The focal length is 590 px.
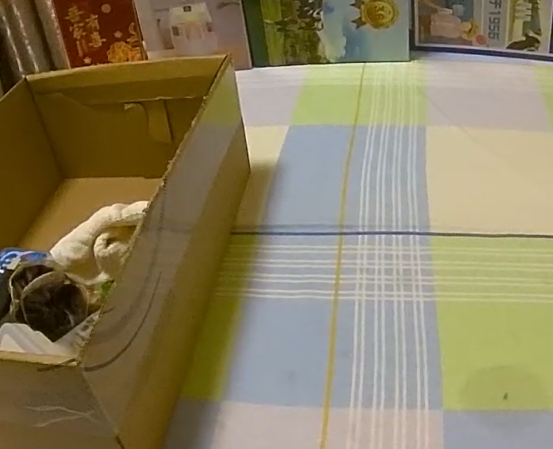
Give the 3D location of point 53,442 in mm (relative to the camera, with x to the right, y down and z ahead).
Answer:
(-128, 121, 305)

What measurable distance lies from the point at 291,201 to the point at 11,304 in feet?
0.854

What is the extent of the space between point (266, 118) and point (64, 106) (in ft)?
0.732

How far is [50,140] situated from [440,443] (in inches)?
18.58

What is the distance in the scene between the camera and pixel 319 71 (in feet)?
2.430

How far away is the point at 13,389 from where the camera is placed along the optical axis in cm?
27.4

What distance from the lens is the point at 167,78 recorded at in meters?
0.518

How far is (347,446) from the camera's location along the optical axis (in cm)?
34.6

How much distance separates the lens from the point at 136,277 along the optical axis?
314mm

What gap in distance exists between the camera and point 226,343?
0.421 m

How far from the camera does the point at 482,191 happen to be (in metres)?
0.528

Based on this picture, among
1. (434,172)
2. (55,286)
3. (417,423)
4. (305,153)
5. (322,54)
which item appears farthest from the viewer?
(322,54)

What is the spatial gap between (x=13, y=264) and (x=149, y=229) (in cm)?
18.4

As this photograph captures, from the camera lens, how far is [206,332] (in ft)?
1.419

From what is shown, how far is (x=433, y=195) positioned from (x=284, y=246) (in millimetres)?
148

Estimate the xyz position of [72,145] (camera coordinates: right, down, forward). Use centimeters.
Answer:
(-20.7, -8.6, 58.5)

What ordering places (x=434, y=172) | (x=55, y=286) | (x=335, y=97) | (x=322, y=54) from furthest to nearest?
(x=322, y=54)
(x=335, y=97)
(x=434, y=172)
(x=55, y=286)

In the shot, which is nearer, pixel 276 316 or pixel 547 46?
pixel 276 316

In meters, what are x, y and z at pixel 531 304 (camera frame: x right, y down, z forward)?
(0.195, 0.055, 0.421)

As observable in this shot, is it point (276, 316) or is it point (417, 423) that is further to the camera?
point (276, 316)

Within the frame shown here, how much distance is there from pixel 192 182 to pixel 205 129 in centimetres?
4.8

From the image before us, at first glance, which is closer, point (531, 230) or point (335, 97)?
point (531, 230)

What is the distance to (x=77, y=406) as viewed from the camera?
0.274m
